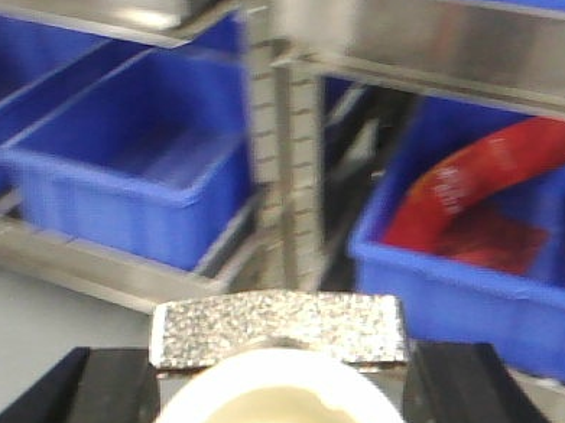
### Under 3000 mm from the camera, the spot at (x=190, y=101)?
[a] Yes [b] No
a

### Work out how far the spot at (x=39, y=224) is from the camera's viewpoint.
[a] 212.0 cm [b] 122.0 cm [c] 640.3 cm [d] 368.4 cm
b

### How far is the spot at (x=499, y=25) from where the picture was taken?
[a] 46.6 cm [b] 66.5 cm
b

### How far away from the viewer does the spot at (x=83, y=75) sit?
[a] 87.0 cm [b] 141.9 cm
b

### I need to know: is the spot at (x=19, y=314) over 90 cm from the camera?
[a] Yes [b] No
a

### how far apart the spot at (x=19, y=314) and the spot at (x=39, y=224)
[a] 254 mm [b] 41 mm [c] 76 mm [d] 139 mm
a

